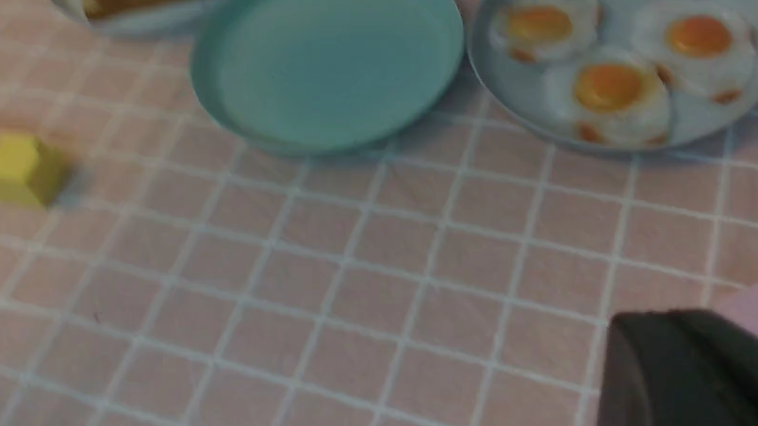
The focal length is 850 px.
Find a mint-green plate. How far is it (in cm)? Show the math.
Pixel: (327, 53)
Edge pixels: (195, 91), (461, 20)
Apparent size = sqrt((461 - 195)^2 + (91 - 20)^2) = 275 px
True size ≈ 18.6 cm
Distance from the camera = focal length * true size / apparent size = 850 * 18.6 / 275 = 57.5 cm
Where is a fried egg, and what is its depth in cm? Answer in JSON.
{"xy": [692, 37], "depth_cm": 54.6}
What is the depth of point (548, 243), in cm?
48.6
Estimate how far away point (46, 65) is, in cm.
63.4
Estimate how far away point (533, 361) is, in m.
0.448
